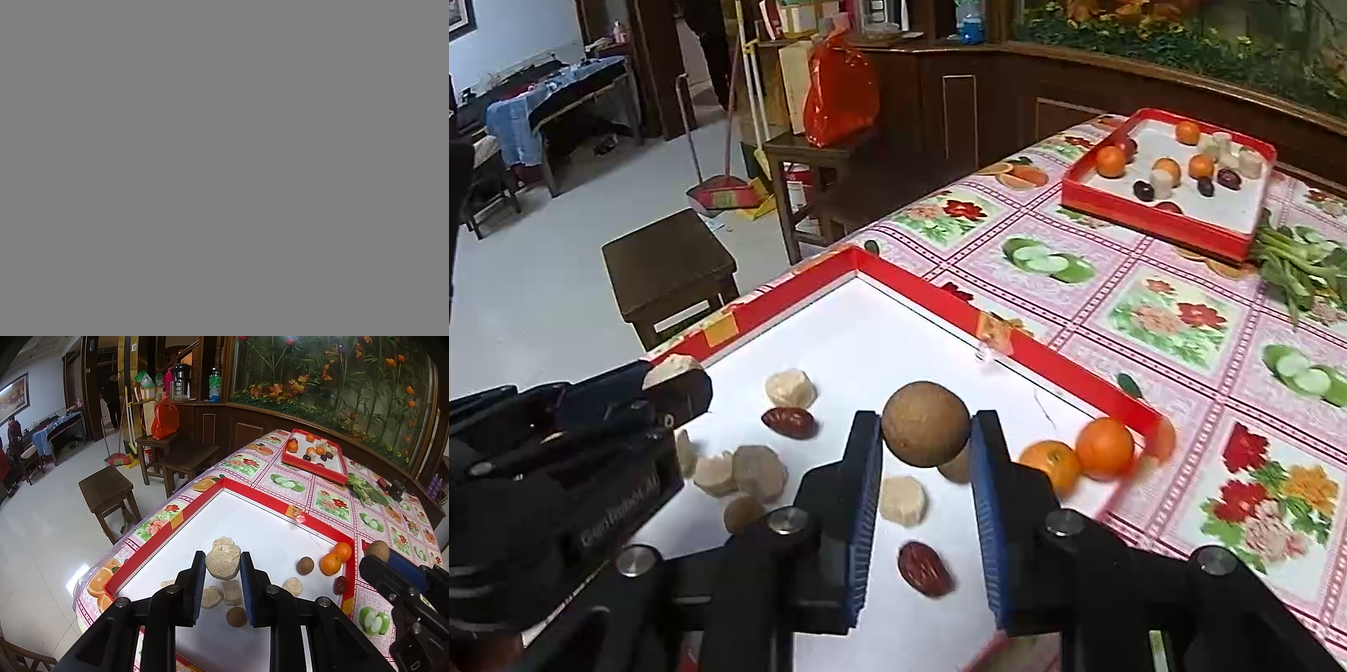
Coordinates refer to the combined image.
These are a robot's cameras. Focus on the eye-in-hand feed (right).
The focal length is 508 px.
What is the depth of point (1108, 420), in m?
0.233
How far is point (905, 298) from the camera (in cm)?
35.0
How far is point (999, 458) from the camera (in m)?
0.095
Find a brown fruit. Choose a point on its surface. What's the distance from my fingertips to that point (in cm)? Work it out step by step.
Where the fingertips would meet: pixel (925, 439), depth ≈ 12.9 cm
Brown fruit: pixel (926, 422), depth ≈ 10.8 cm
Forward = object depth - fingertip depth = 10.8 - 12.9 = -2.1 cm
Right of the fingertips ≈ 0.0 cm
Down from the fingertips ≈ -1.0 cm
Straight-line distance = sqrt(forward^2 + right^2 + down^2) = sqrt((-2.1)^2 + 0.0^2 + (-1.0)^2) = 2.3 cm
